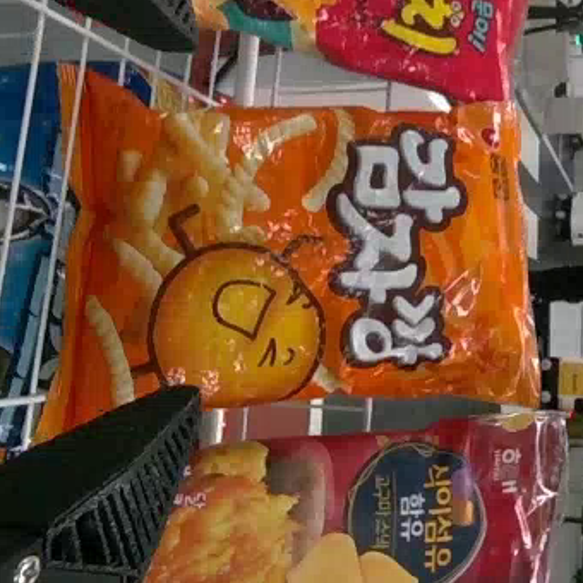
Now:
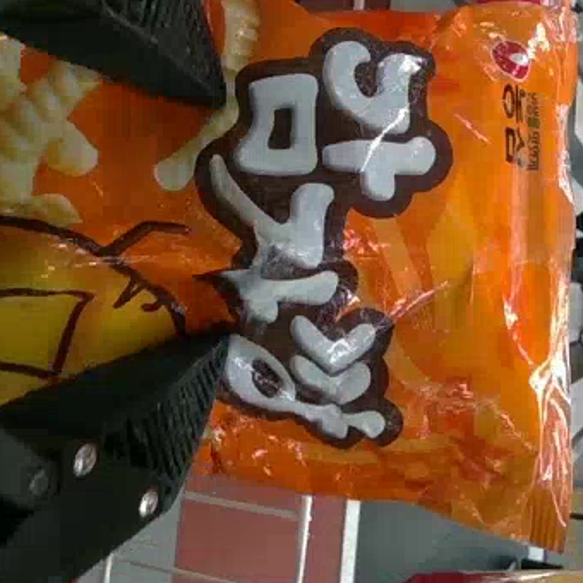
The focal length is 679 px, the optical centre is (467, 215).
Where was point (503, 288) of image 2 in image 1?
[498, 266]
